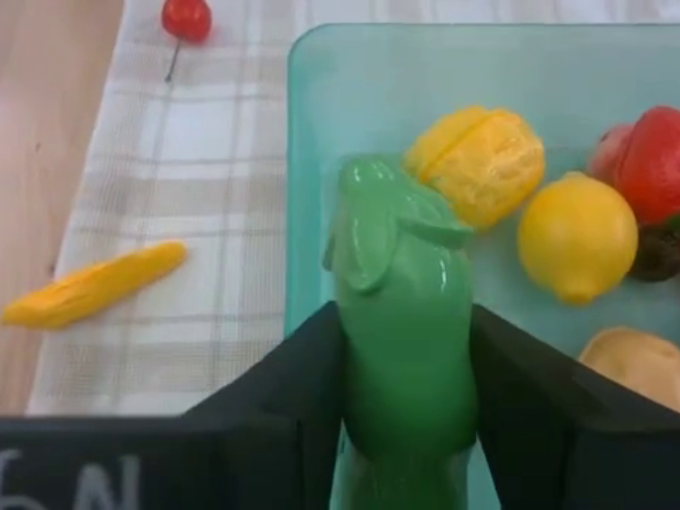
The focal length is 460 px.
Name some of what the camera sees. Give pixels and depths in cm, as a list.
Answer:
- green toy vegetable (398, 326): 8.4 cm

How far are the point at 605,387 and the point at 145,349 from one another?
171 mm

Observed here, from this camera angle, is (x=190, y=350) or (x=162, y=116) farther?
(x=162, y=116)

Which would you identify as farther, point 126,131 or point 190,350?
point 126,131

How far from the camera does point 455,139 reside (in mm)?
176

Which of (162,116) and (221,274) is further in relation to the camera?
(162,116)

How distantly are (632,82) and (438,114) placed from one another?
84 mm

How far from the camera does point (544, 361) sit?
7.1 centimetres

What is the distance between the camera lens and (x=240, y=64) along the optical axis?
251 millimetres

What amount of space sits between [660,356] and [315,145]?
15.6 centimetres

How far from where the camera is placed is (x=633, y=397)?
2.34 inches

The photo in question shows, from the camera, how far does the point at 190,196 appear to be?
0.717 feet

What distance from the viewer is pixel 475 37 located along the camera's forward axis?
0.557 ft

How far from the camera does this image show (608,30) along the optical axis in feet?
0.555

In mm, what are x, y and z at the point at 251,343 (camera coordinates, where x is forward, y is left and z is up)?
(190, 36, -36)

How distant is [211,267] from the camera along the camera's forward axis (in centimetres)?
20.4

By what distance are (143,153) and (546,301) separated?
0.198 m

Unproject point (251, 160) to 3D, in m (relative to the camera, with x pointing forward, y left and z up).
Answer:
(0.227, 0.043, 0.046)
